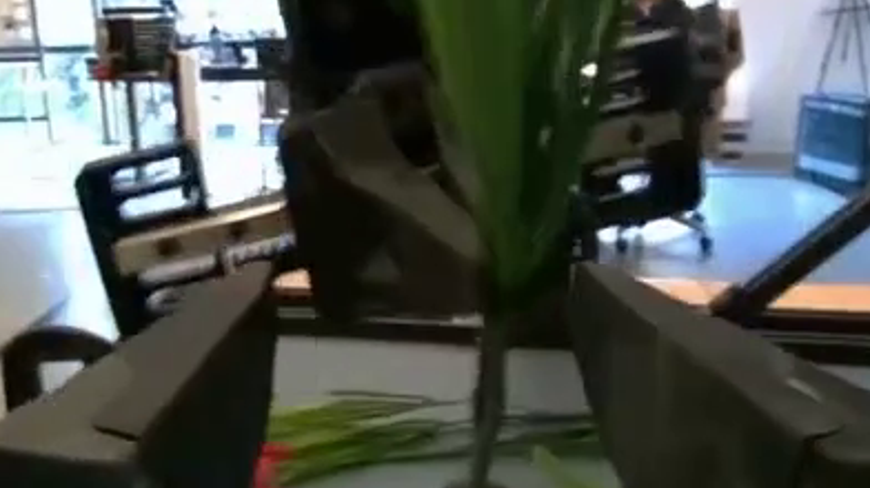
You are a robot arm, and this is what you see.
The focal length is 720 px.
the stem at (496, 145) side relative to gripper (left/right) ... Right.
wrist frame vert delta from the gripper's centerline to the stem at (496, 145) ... Up 0.8 inches.
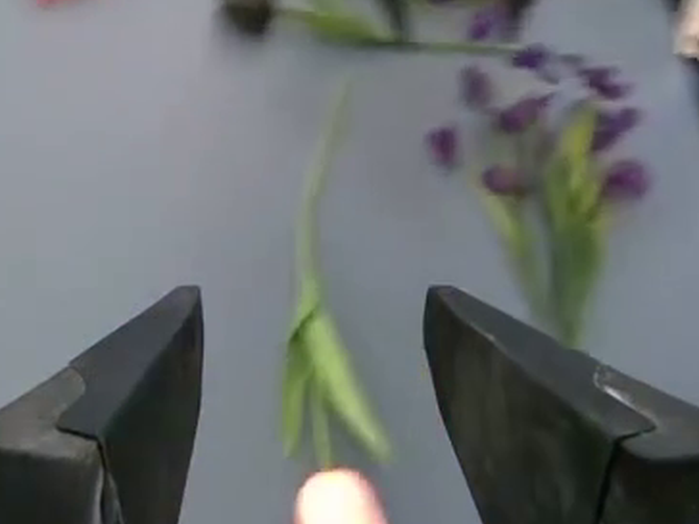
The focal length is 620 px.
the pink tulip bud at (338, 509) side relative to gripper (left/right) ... Right.
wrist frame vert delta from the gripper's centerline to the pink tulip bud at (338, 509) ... Down 6.8 inches.
